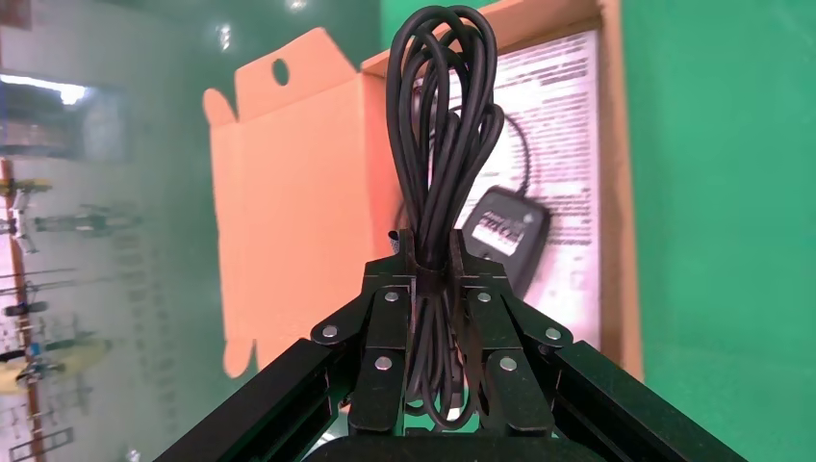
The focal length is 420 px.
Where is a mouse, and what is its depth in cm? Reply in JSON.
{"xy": [503, 234], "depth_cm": 27.5}
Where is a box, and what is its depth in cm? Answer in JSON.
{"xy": [616, 193], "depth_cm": 23.2}
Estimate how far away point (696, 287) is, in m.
0.226
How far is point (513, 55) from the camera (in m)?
0.267
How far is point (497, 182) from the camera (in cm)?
28.5
